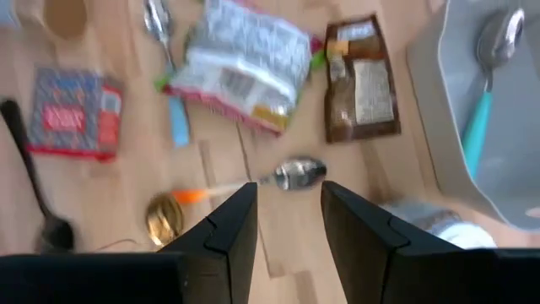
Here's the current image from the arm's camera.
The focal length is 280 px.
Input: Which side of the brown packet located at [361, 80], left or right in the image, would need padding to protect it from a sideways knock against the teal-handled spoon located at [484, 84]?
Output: Right
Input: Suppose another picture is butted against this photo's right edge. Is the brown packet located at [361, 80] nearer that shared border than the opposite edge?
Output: Yes
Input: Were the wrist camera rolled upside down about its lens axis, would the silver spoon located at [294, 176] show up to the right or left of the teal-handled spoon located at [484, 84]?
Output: Right
